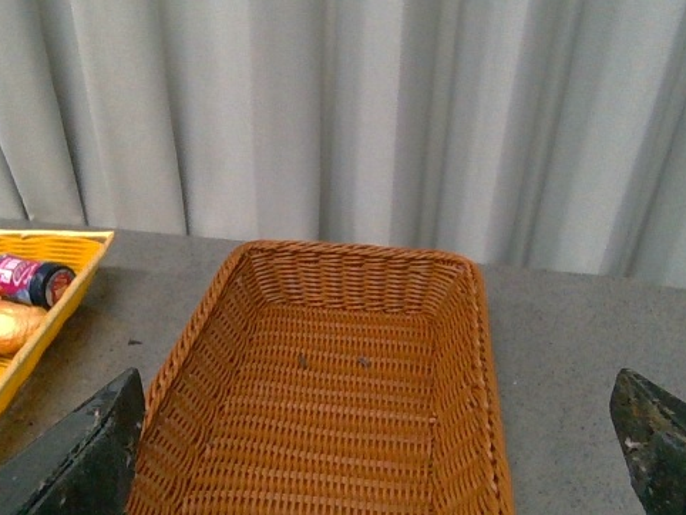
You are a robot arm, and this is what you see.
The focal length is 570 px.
point x=400, y=403 depth ... 18.2 inches
d(point x=170, y=100, point x=612, y=373) ... 21.5 inches
farther target (point x=115, y=271, point x=591, y=417) ... point x=115, y=271
nearer the camera, point x=170, y=100 or point x=612, y=373 ... point x=612, y=373
camera-to-point x=349, y=4 distance ... 22.9 inches
point x=349, y=4 to point x=400, y=403 dist ... 15.7 inches
